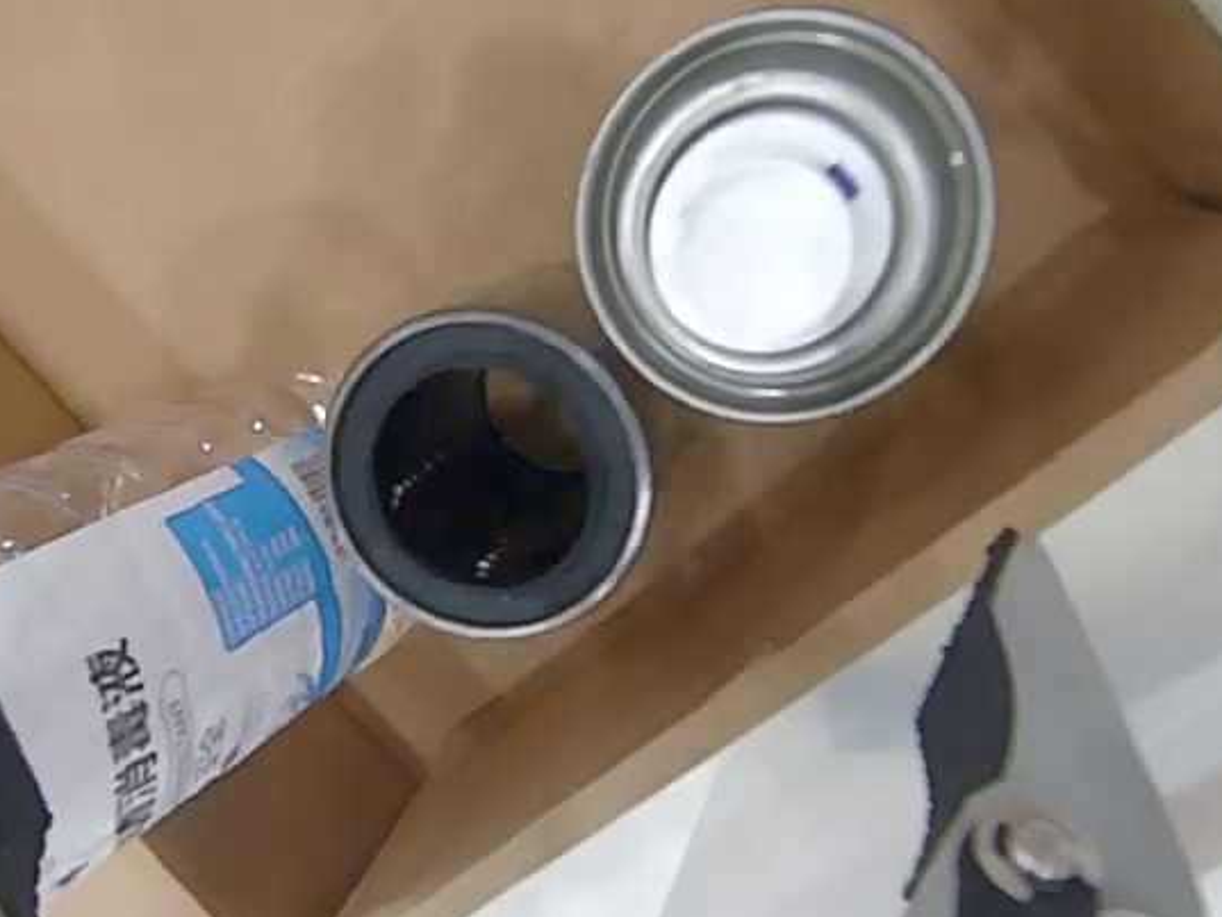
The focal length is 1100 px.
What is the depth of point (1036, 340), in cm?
17.9
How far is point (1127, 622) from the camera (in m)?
0.21
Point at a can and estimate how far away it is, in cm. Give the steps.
Location: (790, 187)
Edge pixels: (786, 10), (786, 419)
Apparent size = 419 - 10 = 409 px
True size ≈ 4.1 cm
Depth = focal length × true size / apparent size = 1100 × 4.1 / 409 = 11.0 cm
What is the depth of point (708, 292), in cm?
10.7
